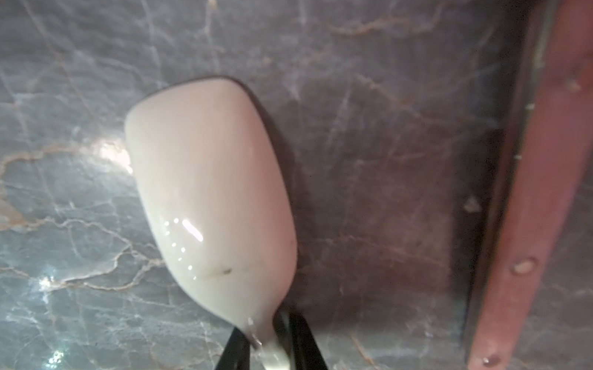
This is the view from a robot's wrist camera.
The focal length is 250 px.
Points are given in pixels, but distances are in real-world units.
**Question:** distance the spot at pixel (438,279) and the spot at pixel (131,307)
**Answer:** about 0.109 metres

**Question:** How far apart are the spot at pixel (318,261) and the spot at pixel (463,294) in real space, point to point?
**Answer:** about 0.054 metres

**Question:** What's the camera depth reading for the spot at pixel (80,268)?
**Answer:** about 0.076 metres

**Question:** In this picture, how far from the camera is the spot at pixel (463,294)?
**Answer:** about 0.094 metres

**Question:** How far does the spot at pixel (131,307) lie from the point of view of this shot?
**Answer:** about 0.085 metres

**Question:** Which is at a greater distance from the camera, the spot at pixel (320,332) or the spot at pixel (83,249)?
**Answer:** the spot at pixel (320,332)

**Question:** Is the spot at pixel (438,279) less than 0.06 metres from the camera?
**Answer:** no

